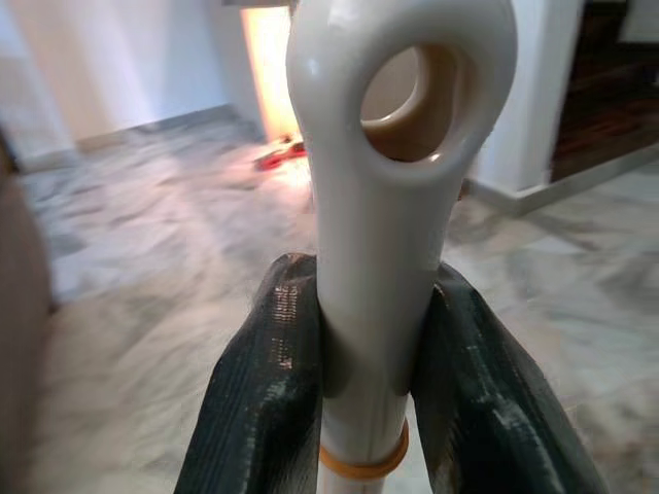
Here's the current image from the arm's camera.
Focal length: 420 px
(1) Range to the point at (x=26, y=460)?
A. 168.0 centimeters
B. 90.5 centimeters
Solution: B
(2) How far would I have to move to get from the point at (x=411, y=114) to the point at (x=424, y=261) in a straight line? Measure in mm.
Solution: 23 millimeters
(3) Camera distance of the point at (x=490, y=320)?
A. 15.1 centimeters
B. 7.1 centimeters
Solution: B
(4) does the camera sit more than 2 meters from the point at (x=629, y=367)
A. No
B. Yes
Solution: A
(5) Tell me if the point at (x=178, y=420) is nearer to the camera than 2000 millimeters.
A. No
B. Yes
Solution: B
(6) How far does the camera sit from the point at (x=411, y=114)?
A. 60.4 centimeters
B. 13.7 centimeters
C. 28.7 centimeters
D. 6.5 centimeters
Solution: D
